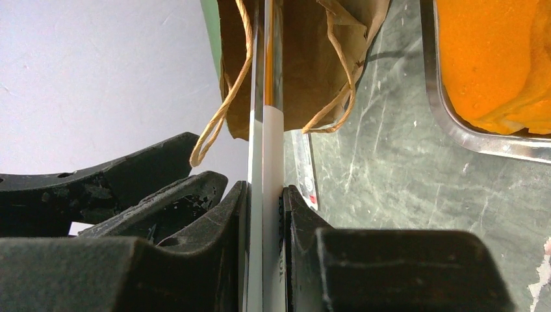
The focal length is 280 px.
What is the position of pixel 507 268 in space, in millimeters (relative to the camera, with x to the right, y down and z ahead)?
(126, 64, 155)

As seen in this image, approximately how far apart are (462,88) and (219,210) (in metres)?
0.118

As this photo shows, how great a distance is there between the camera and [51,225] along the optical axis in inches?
6.50

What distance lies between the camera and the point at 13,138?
19.40 inches

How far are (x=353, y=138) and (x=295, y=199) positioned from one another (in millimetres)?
192

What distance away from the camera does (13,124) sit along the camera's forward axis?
0.486 m

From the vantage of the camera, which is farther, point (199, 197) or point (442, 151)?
point (442, 151)

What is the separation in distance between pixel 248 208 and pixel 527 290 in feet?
0.505

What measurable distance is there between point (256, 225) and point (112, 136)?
525 mm

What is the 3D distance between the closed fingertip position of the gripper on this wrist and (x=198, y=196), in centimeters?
3.6

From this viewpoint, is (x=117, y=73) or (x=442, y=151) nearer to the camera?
(x=442, y=151)

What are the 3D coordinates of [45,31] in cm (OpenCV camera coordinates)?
(-38.8, -20.3, 46.0)

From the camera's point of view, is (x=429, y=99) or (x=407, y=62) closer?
(x=429, y=99)

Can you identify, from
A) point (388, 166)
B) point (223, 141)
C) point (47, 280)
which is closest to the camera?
point (47, 280)

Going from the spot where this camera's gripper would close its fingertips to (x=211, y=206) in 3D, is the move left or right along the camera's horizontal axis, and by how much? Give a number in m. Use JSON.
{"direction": "left", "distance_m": 0.029}

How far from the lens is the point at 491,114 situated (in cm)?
11.5

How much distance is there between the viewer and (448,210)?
0.188 meters

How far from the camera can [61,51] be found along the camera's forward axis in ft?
1.557

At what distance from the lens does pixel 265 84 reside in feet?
0.478

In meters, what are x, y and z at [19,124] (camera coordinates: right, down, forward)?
(-0.458, -0.053, 0.488)

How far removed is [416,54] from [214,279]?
0.621 ft

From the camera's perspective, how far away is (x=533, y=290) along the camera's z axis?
144 mm

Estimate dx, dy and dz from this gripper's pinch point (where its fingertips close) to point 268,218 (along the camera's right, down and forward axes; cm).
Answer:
(0.1, 0.9, -2.6)

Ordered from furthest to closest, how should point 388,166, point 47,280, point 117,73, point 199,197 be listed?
point 117,73 > point 388,166 > point 199,197 > point 47,280

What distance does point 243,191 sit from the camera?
0.421 ft

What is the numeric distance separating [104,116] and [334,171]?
1.452ft

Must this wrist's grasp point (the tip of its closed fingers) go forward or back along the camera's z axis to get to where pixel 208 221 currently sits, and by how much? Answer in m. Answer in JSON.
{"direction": "back", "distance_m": 0.057}
